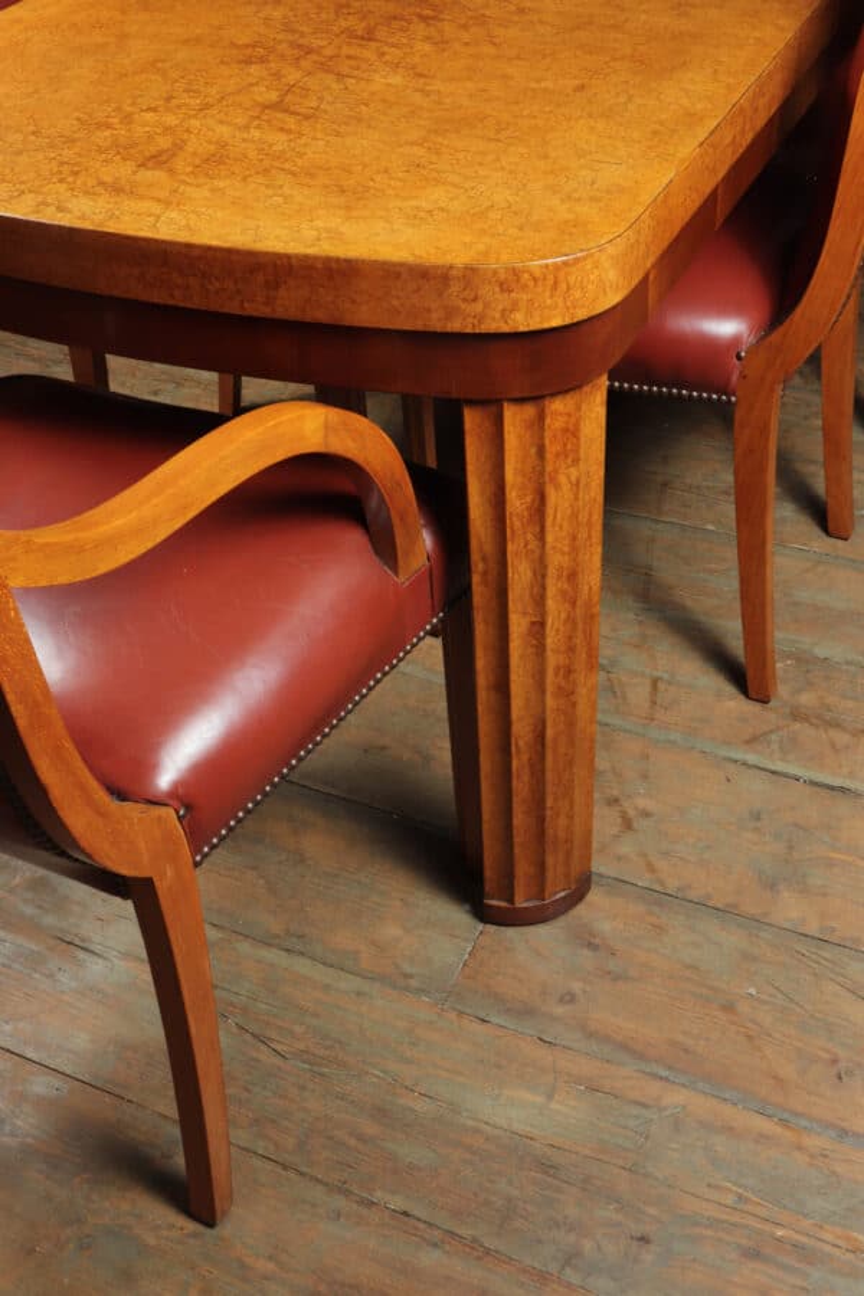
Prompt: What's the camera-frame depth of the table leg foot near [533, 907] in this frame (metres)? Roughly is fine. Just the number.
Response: 2.5

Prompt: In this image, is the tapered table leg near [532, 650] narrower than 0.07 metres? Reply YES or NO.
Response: NO

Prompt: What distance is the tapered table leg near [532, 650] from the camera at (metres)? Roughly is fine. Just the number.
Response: 2.2

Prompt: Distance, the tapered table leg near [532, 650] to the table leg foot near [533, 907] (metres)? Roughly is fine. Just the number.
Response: 0.4

